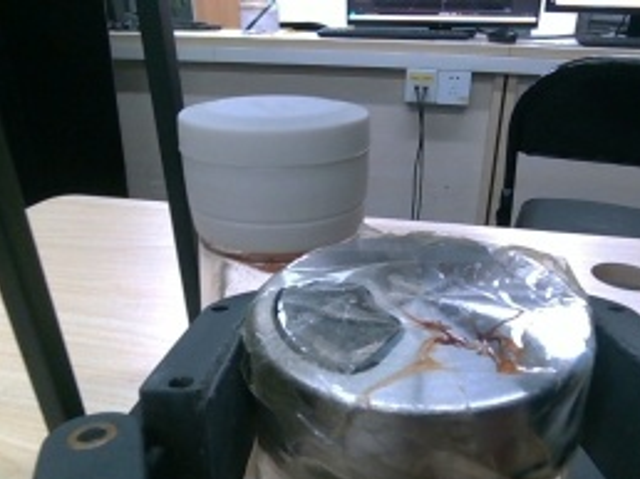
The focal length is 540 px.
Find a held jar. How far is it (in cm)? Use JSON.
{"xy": [415, 410], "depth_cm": 6.6}
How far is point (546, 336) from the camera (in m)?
0.079
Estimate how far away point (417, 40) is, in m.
1.538
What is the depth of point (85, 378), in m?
0.363
